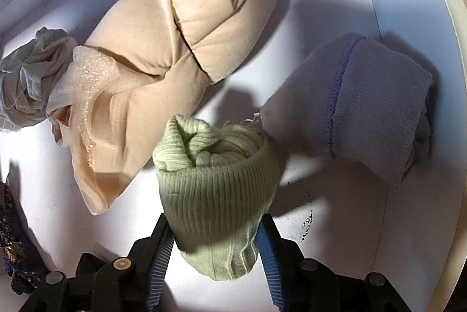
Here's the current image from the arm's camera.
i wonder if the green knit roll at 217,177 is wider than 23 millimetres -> yes
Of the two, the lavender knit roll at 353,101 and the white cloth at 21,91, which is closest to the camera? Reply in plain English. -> The nearer one is the lavender knit roll.
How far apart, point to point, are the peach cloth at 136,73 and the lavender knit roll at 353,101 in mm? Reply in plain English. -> Approximately 98 millimetres.
